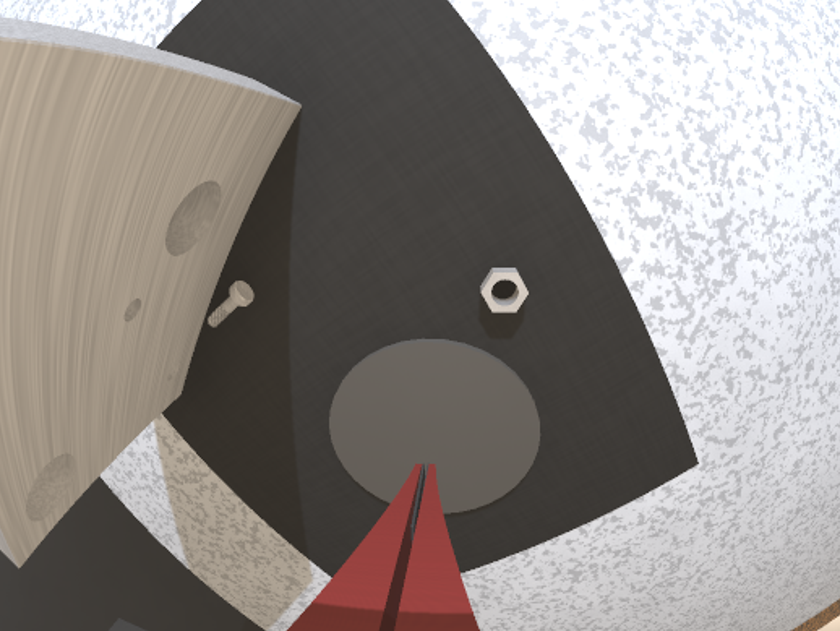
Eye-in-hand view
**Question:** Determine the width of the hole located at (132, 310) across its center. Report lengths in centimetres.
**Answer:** 0.9 centimetres

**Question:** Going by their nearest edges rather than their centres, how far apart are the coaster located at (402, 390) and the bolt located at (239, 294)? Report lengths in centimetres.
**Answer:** 5.4 centimetres

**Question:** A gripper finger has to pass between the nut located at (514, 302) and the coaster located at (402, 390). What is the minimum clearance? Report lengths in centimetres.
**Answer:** 2.0 centimetres

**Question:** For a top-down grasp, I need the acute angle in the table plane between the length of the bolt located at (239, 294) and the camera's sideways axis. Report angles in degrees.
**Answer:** 36 deg

